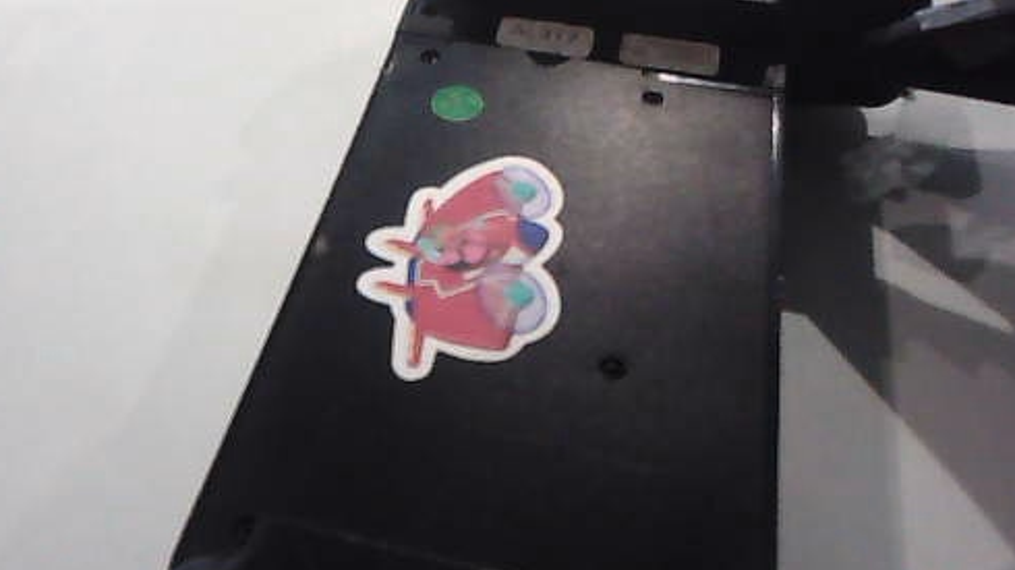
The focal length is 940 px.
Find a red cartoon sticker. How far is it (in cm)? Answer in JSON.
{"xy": [467, 285], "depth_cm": 16.0}
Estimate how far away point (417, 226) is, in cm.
16.9
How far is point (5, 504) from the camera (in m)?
0.16
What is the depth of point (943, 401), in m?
0.19
